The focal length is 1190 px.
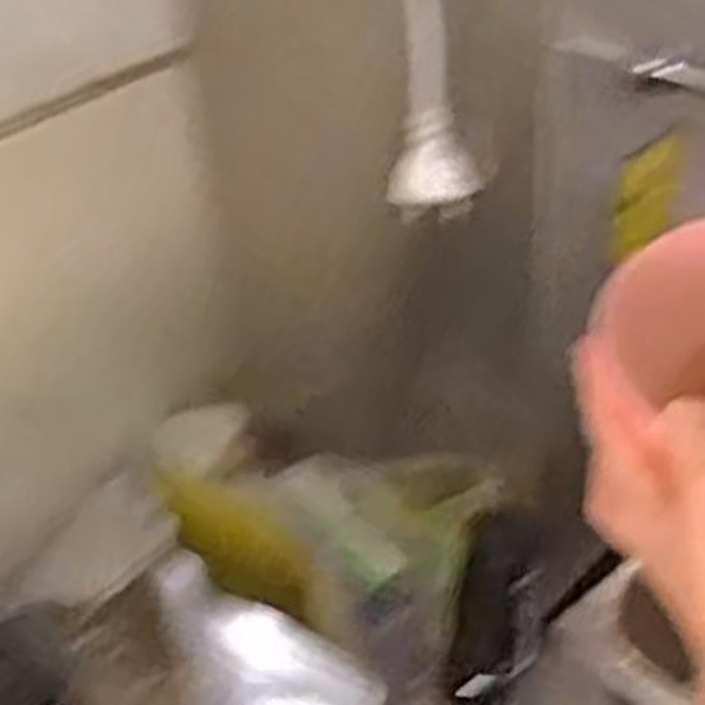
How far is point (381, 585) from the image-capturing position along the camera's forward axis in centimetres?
61.5

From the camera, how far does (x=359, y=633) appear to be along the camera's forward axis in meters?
0.613

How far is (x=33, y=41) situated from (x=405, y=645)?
14.82 inches

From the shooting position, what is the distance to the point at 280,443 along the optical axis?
2.633ft

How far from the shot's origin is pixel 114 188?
2.394 feet

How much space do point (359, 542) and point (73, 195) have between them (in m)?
0.267

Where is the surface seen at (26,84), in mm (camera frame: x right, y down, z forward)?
(-174, -145, 682)

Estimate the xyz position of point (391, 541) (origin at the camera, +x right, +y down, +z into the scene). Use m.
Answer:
(0.022, 0.103, 0.650)

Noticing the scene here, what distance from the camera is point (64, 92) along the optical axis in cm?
69.5

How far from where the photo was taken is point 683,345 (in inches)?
18.63

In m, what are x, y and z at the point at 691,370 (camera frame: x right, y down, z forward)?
(0.138, 0.007, 0.474)

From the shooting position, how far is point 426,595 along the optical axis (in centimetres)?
61.5

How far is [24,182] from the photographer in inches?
27.94

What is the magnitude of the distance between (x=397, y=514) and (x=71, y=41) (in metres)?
0.312

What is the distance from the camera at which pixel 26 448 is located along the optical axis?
738mm
